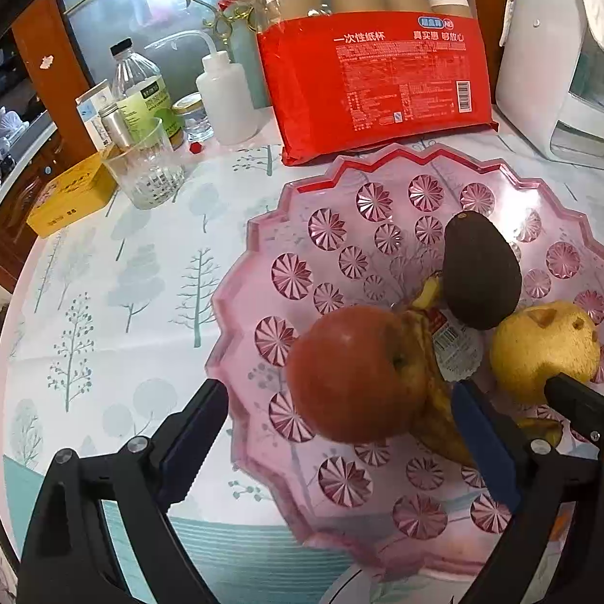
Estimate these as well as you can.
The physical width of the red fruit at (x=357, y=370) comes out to 6 centimeters.
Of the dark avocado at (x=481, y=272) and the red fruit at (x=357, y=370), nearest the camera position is the red fruit.
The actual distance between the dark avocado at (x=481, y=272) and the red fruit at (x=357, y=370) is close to 11 centimeters.
